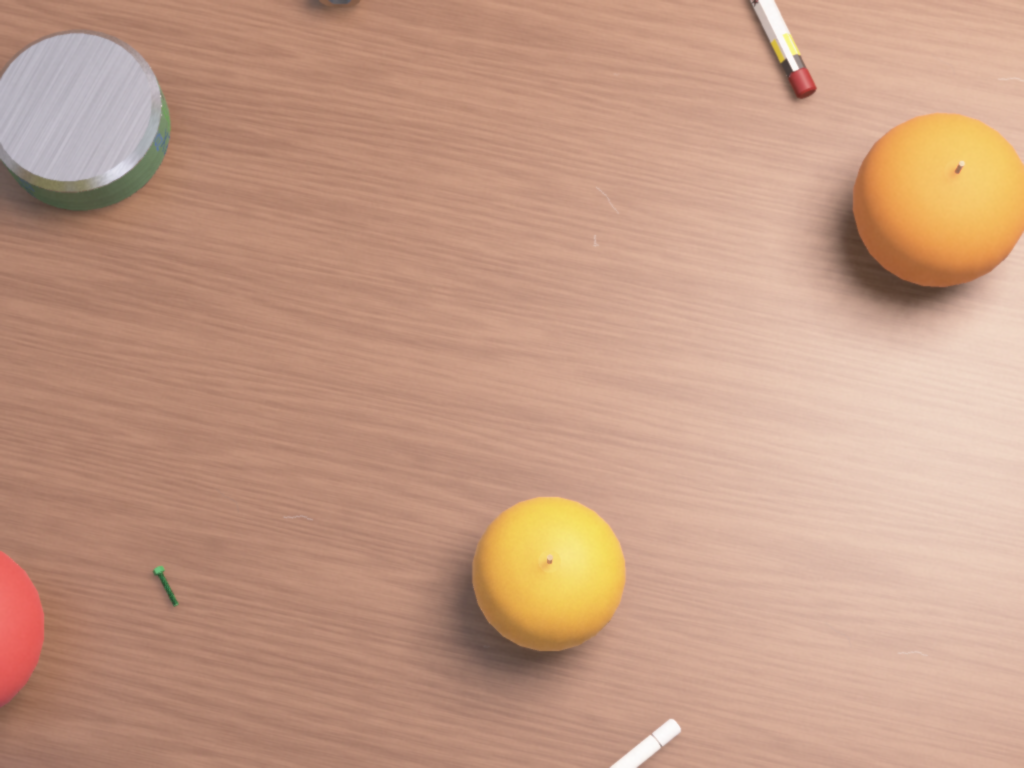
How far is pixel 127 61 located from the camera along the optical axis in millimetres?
972

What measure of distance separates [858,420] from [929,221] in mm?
106

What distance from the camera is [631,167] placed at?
3.261 ft

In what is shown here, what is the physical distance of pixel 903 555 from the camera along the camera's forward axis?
3.094 feet

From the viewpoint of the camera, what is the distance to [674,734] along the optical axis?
0.916m

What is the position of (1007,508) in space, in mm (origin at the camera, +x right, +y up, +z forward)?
(236, -59, 949)

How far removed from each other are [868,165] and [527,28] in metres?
0.194

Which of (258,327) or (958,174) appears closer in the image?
(958,174)

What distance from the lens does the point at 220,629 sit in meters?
0.936

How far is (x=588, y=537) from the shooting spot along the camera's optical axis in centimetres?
88.6

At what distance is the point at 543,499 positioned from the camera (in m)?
0.903

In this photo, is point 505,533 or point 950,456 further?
point 950,456

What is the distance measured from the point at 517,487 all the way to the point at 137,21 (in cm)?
31.0

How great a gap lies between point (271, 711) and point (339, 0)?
0.358 metres

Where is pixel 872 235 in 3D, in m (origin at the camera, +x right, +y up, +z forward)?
(0.169, 0.070, 0.936)

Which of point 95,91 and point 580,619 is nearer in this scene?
point 580,619

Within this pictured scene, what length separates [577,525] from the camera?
888 mm
